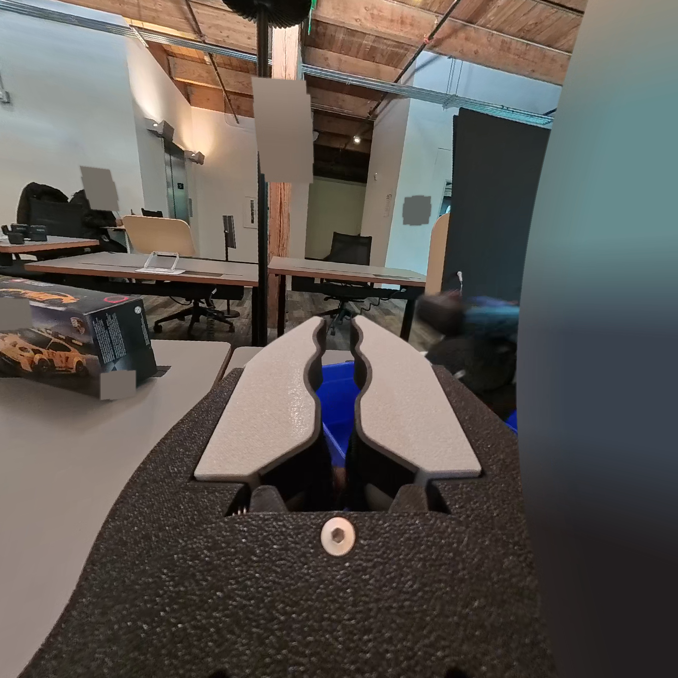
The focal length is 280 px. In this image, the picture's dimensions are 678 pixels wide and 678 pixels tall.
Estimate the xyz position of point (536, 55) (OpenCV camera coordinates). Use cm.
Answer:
(250.9, -359.8, 361.2)

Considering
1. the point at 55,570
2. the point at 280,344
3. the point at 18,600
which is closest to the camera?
the point at 280,344

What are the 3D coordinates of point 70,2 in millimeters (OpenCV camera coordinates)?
(-2998, -3760, 3180)

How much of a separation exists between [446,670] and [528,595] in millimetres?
16

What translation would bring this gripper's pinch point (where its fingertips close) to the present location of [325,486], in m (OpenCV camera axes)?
(-0.014, 0.170, 0.165)

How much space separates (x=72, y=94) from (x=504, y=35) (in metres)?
5.303

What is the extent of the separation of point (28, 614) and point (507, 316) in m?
0.411

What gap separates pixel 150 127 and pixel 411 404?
223.11 inches

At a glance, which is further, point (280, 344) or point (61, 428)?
point (61, 428)

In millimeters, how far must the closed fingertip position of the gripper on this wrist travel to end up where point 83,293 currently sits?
527

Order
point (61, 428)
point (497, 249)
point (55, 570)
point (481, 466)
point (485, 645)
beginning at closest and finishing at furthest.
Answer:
point (485, 645) → point (481, 466) → point (55, 570) → point (61, 428) → point (497, 249)

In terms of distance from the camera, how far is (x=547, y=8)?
3024 millimetres

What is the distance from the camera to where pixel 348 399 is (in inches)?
18.08

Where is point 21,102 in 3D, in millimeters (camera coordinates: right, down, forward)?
(-3797, -2819, 3396)

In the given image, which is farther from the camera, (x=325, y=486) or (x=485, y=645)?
(x=325, y=486)

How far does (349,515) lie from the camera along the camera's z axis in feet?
0.173

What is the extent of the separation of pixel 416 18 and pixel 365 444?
4973mm

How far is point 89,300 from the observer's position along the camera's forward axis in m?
0.432

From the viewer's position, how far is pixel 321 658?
0.038 m

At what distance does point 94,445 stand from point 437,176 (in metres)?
5.360

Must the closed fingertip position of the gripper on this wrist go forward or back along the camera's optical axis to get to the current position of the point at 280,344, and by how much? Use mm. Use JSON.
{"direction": "back", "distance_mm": 37}

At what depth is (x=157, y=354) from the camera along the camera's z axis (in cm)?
61.1

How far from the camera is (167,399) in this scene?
1.522 ft

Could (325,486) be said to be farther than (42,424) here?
No

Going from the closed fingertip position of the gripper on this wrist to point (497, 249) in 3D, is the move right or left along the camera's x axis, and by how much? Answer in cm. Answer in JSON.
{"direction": "right", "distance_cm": 37.6}

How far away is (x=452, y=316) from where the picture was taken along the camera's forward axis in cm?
19.4

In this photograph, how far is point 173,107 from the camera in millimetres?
4771
